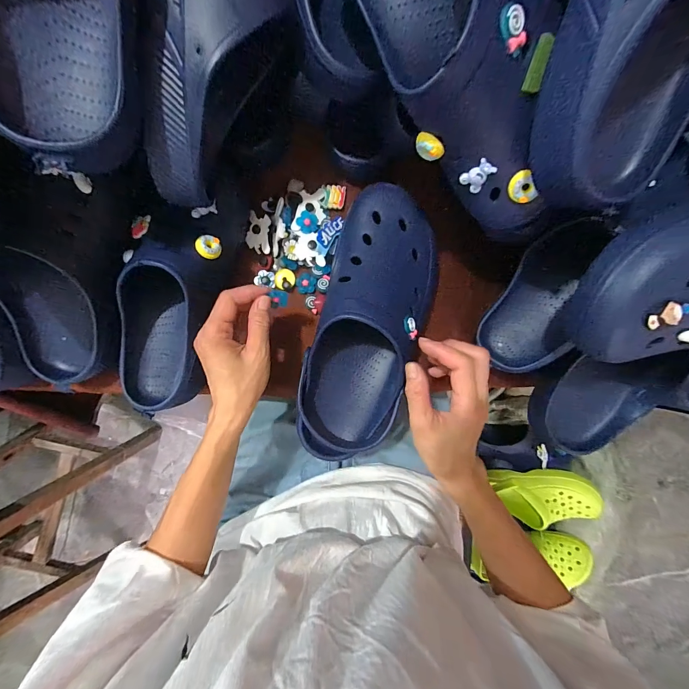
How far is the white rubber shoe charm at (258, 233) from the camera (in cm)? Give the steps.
Edge pixels: (265, 213), (258, 254)
Real size ≈ 4.8 cm
Size in pixels = √((265 - 258)² + (254 - 213)²) = 42 px
Focal length ≈ 330 px
Depth = focal length × real size / size in pixels = 330 × 4.8 / 42 = 37.7 cm
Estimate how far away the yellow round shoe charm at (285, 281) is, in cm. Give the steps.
Edge pixels: (285, 268), (285, 290)
Real size ≈ 2.7 cm
Size in pixels = 290 - 268 = 22 px
Depth = focal length × real size / size in pixels = 330 × 2.7 / 22 = 40.5 cm
